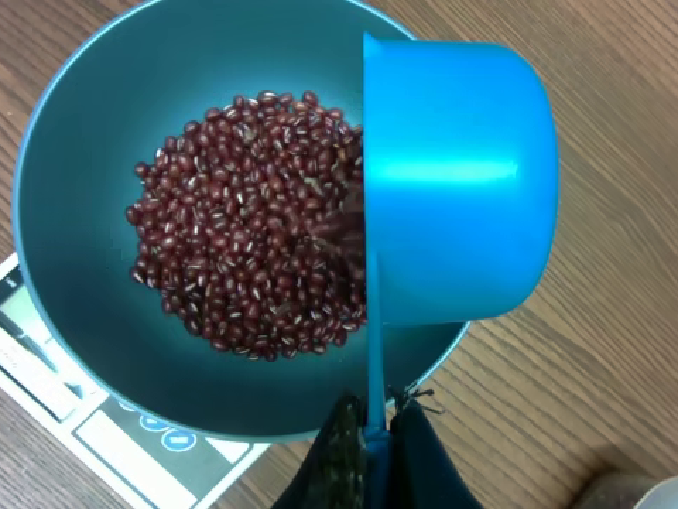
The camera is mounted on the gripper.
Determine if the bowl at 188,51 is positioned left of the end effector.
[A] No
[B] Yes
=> [B]
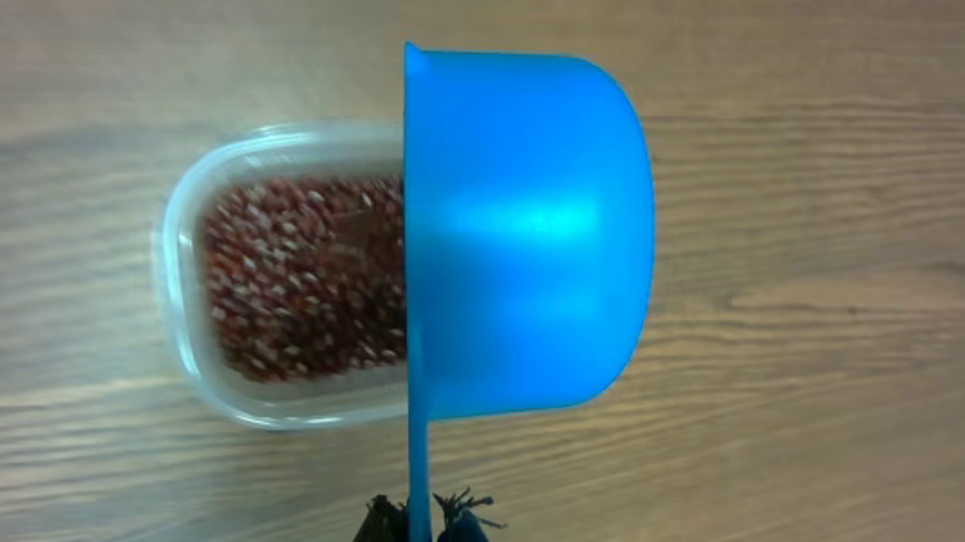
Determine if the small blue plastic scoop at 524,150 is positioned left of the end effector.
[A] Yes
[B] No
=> [B]
